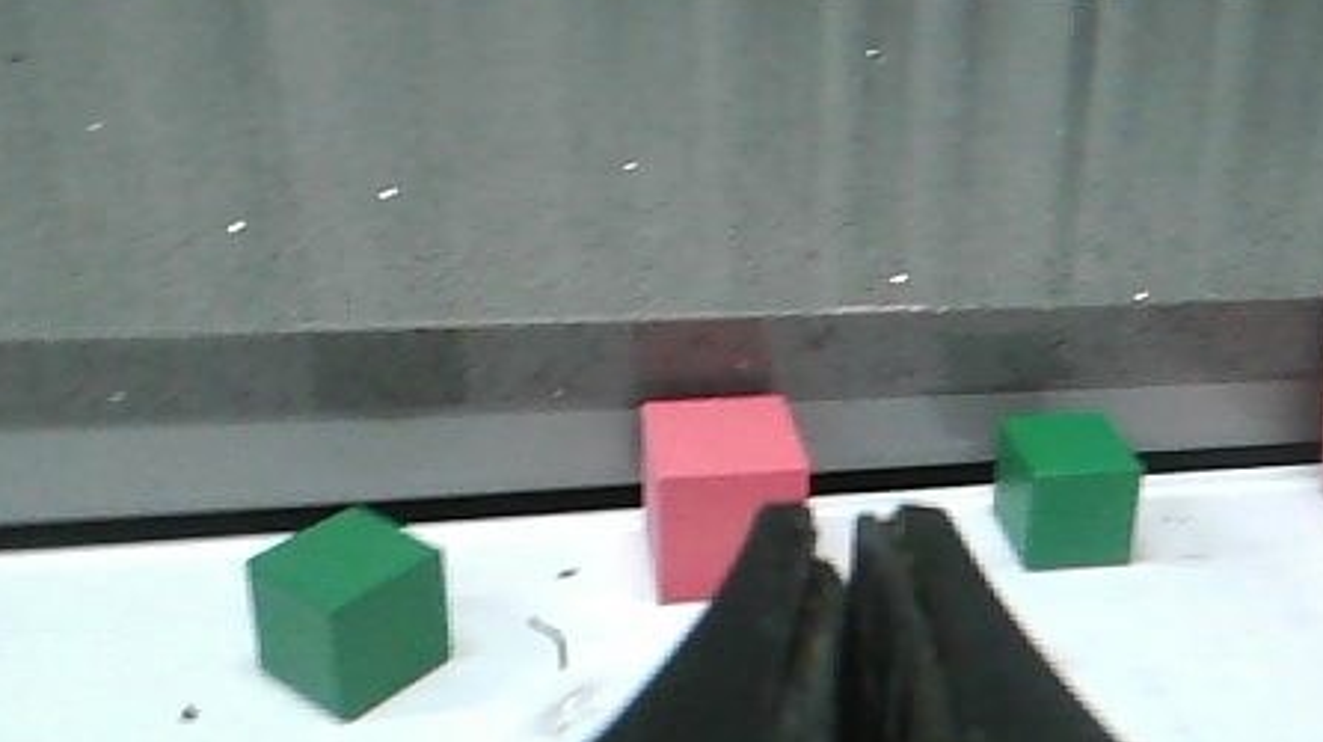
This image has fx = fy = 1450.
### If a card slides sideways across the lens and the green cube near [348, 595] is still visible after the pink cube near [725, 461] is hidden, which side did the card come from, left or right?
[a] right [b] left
a

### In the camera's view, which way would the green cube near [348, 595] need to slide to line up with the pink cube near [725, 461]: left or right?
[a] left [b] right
b

